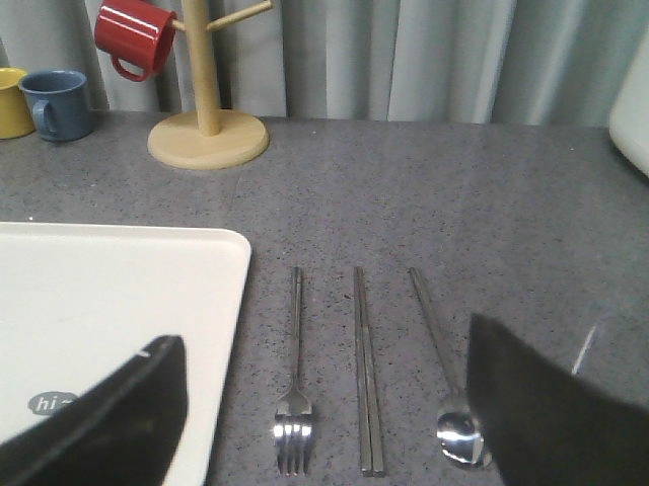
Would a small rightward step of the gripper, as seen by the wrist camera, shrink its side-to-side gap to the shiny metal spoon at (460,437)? yes
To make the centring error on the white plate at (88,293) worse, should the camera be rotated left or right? right
